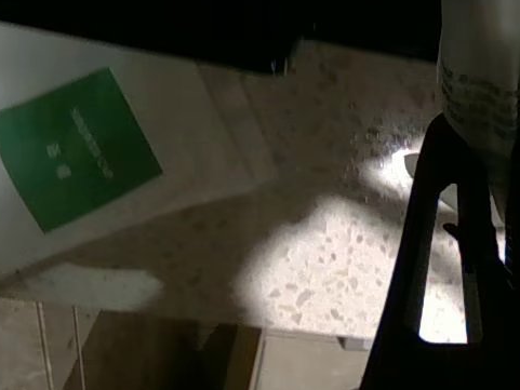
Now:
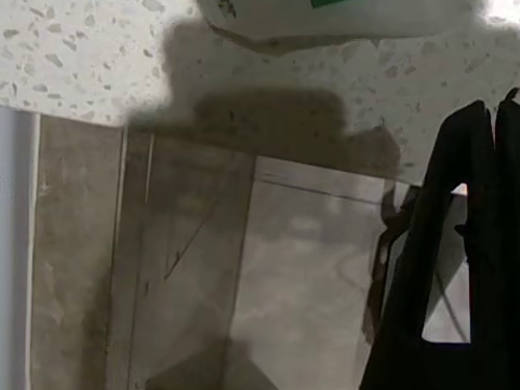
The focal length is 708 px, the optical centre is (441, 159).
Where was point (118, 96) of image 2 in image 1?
out of view
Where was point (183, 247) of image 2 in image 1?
hidden
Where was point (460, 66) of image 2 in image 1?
[282, 218]
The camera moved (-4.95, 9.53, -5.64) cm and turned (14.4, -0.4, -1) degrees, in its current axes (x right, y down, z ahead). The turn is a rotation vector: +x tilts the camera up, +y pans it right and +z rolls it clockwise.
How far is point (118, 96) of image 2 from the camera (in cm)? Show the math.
Same point in image 1: out of view, so can't triangulate
Estimated depth ≈ 24.1 cm
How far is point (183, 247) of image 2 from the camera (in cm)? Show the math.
Same point in image 1: hidden, so can't triangulate
Estimated depth ≈ 79.0 cm
